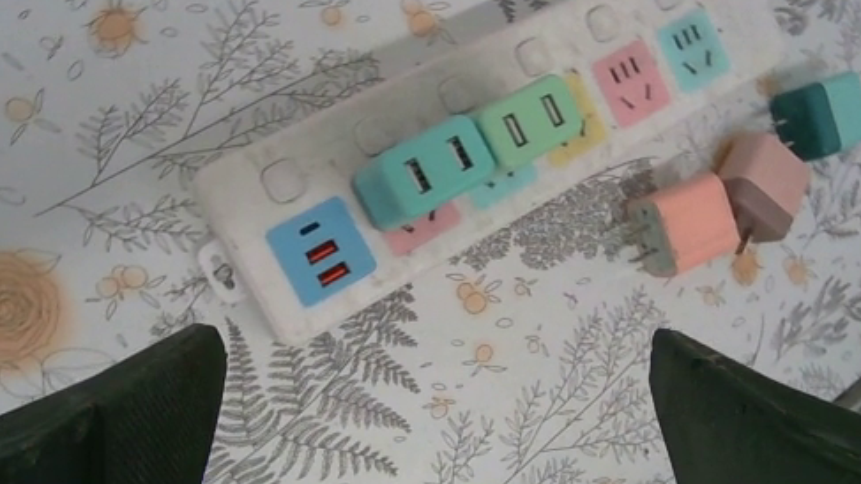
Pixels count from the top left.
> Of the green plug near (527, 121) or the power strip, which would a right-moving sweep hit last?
the green plug
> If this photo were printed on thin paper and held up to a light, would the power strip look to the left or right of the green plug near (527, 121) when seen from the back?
right
